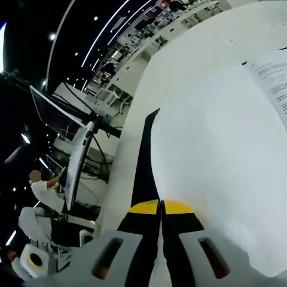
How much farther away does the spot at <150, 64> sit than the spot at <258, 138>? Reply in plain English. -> 23.0 inches, approximately.
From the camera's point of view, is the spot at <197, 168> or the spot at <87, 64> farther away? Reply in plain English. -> The spot at <87, 64> is further away.
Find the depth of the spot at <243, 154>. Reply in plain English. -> The camera is 4.5 inches from the spot at <243, 154>.
